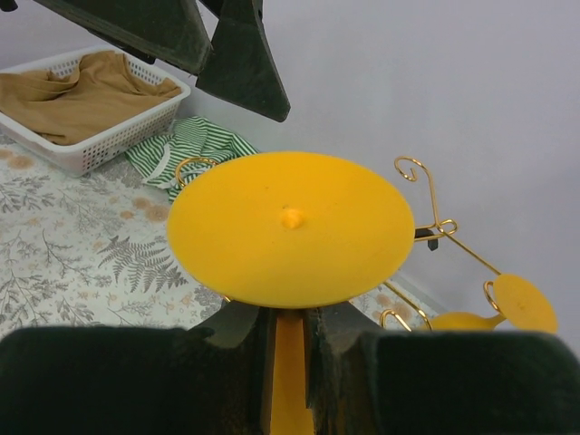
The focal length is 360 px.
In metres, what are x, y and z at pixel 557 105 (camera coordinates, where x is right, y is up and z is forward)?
(0.345, 0.152, 0.458)

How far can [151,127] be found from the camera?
0.772 m

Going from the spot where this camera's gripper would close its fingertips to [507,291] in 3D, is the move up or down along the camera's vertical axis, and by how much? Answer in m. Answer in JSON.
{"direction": "down", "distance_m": 0.057}

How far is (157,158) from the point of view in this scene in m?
0.763

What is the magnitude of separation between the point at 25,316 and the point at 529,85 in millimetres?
761

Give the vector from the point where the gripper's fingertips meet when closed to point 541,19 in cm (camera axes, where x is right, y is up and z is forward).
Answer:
(30.2, 26.4, 27.6)

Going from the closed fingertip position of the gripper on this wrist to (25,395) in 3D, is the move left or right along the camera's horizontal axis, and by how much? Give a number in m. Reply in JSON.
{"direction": "left", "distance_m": 0.023}

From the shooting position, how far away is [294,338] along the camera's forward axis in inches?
4.19

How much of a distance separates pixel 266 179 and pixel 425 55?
50.3 cm

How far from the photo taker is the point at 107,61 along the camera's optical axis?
2.682 ft

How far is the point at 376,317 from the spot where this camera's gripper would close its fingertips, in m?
0.553

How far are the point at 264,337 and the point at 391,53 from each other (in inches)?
22.23

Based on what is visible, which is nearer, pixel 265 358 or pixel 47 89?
pixel 265 358

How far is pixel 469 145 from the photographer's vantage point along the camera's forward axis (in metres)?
0.546

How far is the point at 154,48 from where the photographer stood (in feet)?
0.477

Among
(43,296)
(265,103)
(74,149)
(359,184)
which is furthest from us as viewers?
(74,149)

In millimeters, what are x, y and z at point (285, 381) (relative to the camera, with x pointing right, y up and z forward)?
(-3, -49, 108)

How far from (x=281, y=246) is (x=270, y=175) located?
0.108ft

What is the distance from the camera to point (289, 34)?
626 millimetres

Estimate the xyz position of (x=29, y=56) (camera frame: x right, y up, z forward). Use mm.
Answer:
(-548, 343, 729)

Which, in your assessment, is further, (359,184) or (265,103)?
(265,103)

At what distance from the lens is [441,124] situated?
553 mm

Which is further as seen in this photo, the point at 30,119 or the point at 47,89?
the point at 47,89

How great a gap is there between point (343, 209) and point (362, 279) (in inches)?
1.06

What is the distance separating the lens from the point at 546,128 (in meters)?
0.477

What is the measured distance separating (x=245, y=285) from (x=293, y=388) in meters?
0.043

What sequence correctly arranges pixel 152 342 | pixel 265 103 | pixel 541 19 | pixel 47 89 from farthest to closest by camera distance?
pixel 47 89, pixel 541 19, pixel 265 103, pixel 152 342
